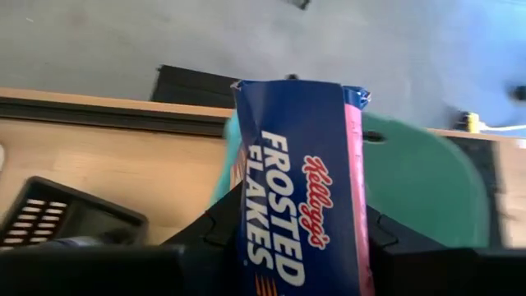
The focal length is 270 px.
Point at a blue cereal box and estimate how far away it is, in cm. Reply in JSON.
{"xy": [304, 247], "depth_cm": 6.1}
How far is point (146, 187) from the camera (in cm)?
28.6
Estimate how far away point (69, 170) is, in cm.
28.6
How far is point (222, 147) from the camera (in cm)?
30.3
